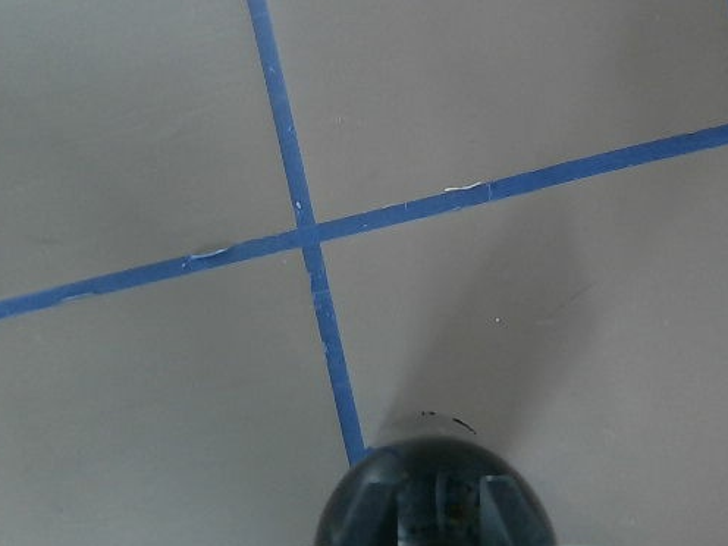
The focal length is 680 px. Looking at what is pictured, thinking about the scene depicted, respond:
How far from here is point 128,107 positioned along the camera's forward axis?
376 mm

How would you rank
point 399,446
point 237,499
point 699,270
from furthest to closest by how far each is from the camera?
point 237,499 → point 699,270 → point 399,446

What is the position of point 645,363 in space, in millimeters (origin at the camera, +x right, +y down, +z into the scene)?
(143, 46, 340)

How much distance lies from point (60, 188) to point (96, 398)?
0.12m

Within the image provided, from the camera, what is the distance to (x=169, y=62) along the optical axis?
373 mm

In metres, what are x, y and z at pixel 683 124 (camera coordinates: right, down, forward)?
(0.162, -0.076, 0.337)

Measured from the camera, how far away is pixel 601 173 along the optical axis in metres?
0.34

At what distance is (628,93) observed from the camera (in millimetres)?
341

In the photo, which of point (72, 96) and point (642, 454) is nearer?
point (642, 454)

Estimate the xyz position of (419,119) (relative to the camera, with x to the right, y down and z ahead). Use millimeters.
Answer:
(29, -81, 355)

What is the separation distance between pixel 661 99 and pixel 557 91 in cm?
5.2

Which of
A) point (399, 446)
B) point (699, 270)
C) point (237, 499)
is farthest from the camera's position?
point (237, 499)

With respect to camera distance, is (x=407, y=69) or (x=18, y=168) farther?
(x=18, y=168)

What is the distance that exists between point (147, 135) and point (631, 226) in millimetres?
262

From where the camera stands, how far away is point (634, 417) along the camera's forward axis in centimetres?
34.1

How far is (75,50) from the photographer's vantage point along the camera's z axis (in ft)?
1.25

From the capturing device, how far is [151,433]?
1.229 feet

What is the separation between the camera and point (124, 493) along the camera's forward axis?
37.7cm

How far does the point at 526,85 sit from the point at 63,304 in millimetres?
277

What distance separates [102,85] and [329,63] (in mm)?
127

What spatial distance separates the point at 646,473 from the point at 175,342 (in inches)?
10.07

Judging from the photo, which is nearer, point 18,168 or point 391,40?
point 391,40

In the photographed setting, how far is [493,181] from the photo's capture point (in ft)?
1.15
